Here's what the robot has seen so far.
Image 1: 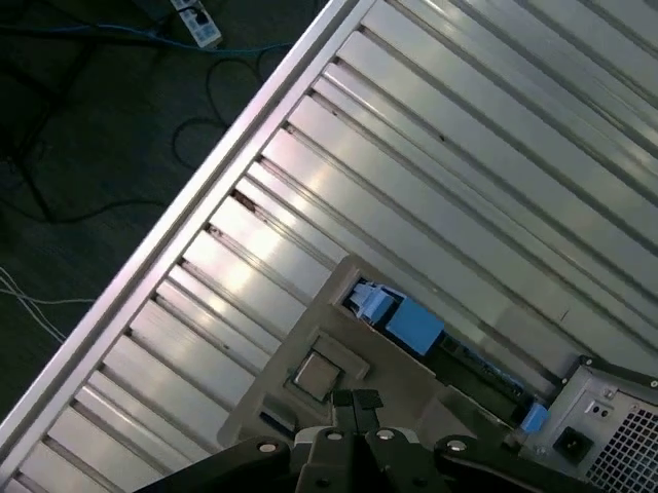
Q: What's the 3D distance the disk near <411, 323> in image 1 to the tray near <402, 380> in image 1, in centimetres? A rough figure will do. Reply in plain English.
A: The real-world distance between the disk near <411, 323> in image 1 and the tray near <402, 380> in image 1 is approximately 17 centimeters.
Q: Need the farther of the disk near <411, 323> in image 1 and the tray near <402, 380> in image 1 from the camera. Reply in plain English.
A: Between the tray near <402, 380> in image 1 and the disk near <411, 323> in image 1, the one that lies farther from the camera is the tray.
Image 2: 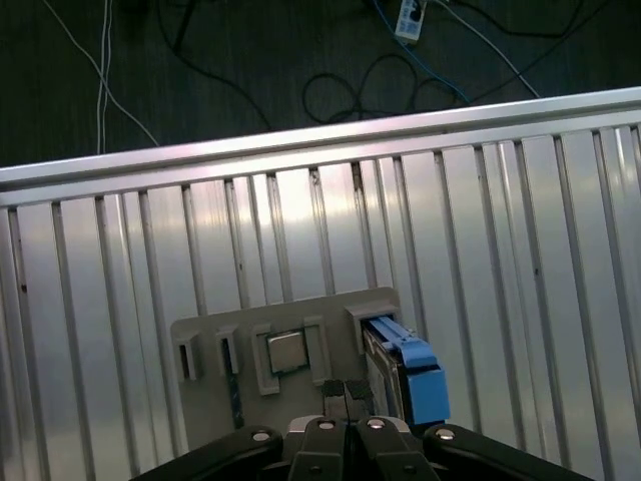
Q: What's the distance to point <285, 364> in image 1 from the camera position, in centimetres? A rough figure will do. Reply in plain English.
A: Point <285, 364> in image 1 lies at roughly 36 centimeters from the camera.
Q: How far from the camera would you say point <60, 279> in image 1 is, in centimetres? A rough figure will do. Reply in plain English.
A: Point <60, 279> in image 1 is at a depth of 119 centimeters.
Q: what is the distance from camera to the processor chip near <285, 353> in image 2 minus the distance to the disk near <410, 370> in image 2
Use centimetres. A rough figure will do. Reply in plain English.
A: Relative to the camera, the processor chip near <285, 353> in image 2 is deeper than the disk near <410, 370> in image 2 by 14 centimeters.
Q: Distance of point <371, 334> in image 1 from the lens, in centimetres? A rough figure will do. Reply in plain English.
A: Point <371, 334> in image 1 lies at roughly 37 centimeters from the camera.
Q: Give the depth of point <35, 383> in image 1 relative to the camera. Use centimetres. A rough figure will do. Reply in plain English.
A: The camera sees point <35, 383> in image 1 at a depth of 36 centimeters.
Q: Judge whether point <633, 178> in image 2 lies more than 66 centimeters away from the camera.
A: Nope.
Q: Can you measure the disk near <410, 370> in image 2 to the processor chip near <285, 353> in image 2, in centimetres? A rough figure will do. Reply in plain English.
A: Going straight from the disk near <410, 370> in image 2 to the processor chip near <285, 353> in image 2 covers 16 centimeters.
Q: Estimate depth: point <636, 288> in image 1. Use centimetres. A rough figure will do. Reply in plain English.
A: The range from the camera to point <636, 288> in image 1 is 39 centimeters.
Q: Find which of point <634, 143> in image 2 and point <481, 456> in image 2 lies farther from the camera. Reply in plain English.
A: From the camera's viewpoint, the farther of point <634, 143> in image 2 and point <481, 456> in image 2 is point <634, 143> in image 2.
